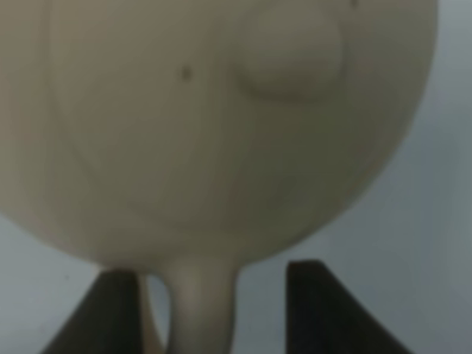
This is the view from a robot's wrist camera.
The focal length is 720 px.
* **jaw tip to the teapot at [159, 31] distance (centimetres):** 4
